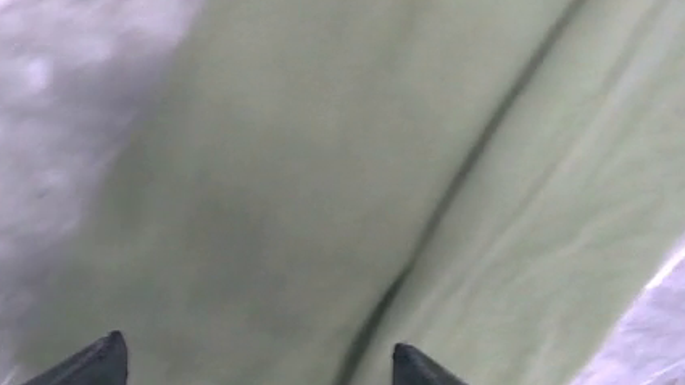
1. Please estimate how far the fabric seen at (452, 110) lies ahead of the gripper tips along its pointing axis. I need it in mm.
Still 111 mm.
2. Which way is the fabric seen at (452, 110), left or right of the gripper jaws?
Right, that's it.
